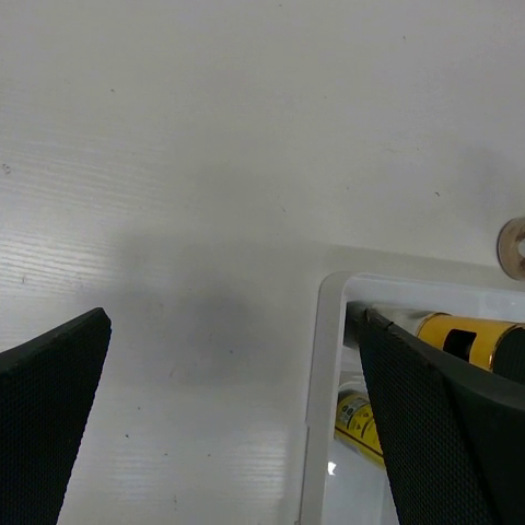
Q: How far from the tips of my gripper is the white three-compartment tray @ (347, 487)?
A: Something like 11.9 inches.
